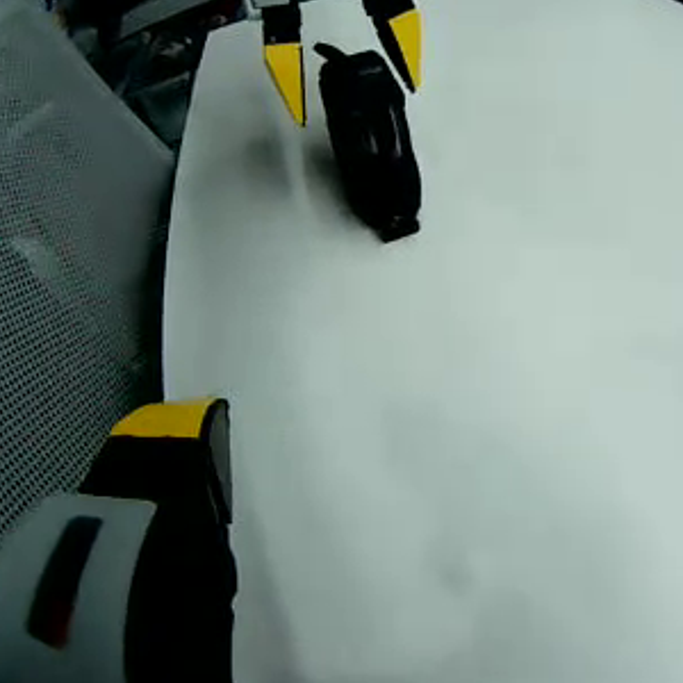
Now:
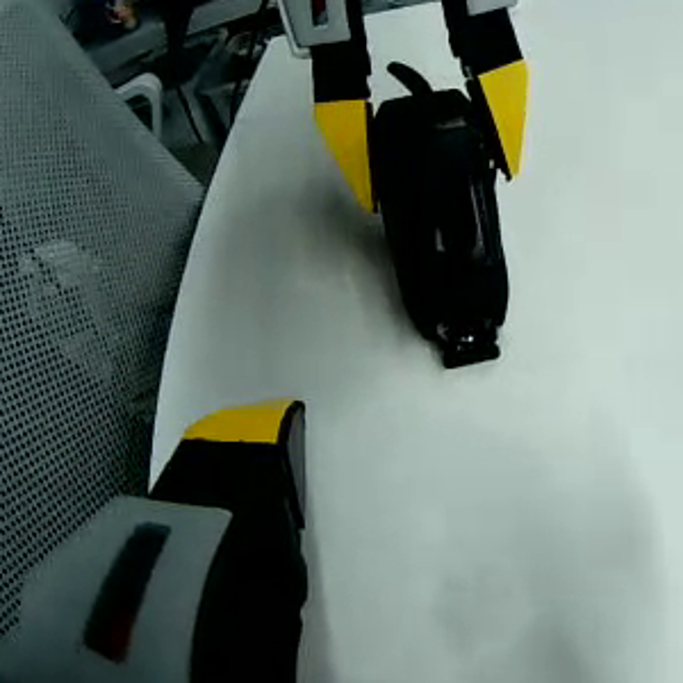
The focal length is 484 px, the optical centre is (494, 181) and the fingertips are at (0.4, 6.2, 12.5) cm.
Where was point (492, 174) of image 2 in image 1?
[402, 97]
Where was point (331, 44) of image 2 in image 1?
[277, 6]
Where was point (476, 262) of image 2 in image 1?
[397, 161]
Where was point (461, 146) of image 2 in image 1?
[379, 84]
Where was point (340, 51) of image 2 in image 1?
[282, 11]
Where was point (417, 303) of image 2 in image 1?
[357, 195]
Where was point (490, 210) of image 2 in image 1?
[403, 125]
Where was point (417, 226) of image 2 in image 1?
[353, 134]
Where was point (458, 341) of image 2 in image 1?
[391, 220]
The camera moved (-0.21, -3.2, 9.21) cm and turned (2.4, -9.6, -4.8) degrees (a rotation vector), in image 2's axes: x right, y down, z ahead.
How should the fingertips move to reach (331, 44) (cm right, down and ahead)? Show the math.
Same point in image 1: (277, 6)
Lens distortion: too large to triangulate
Depth by eye ≈ 17.0 cm
Right of the camera ≈ -6.2 cm
Down from the camera ≈ -5.2 cm
Offset = (right, down, depth) - fingertips = (-6.2, -5.2, 17.0) - (0.4, 6.2, 12.5) = (-6.6, -11.4, 4.5) cm
If I closed now, would that point be between the fingertips? no
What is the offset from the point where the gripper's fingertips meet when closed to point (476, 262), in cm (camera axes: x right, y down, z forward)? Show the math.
Same point in image 1: (397, 161)
Lens distortion: small
With the camera's turn undone = (397, 161) rotated by (-2.4, 9.6, 4.8) degrees = (480, 177)
Disparity in y = 177 - 262 = -85 px
Pixels from centre = 177 - 181 = -4 px
Depth = (focal length × move down - pixels from centre × move ahead) / disparity = (484 × (-3.2) - (-4) × 9.21) / (-85) = (-1548.8 - (-36.84)) / (-85) = -1511.96 / (-85) = 17.8 cm
Right of the camera = (x - centre x) × depth / focal length = (476 - 494) × 17.8 / 484 = -0.7 cm
Down from the camera = (y - centre y) × depth / focal length = (262 - 181) × 17.8 / 484 = 3.0 cm
Offset = (right, down, depth) - fingertips = (-0.7, 3.0, 17.8) - (0.4, 6.2, 12.5) = (-1.1, -3.2, 5.3) cm
If I closed now, would that point be between the fingertips? no
